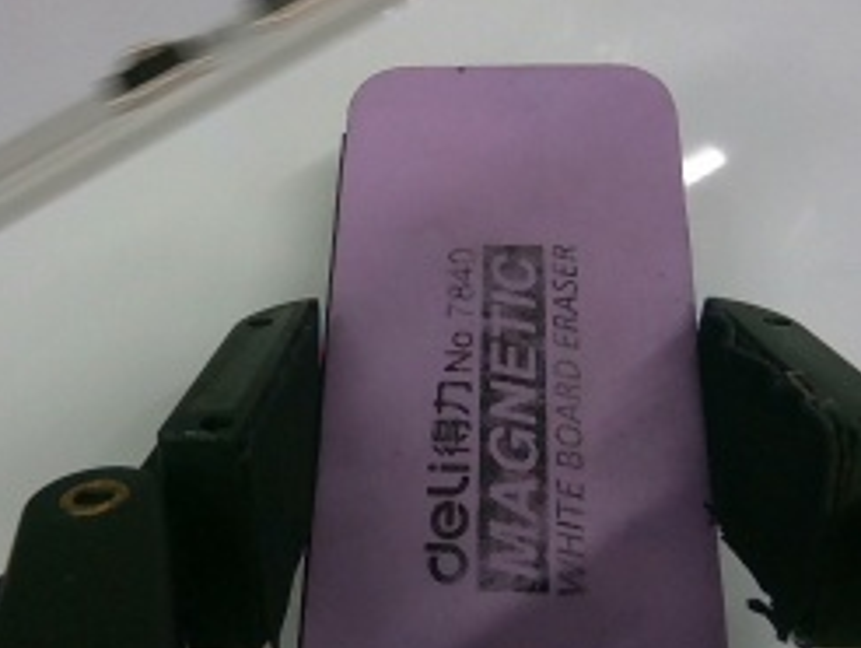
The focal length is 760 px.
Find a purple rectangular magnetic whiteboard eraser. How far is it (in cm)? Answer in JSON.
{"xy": [516, 621], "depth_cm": 7.9}
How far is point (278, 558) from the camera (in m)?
0.07
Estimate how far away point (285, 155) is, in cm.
14.9
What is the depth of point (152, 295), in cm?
14.0
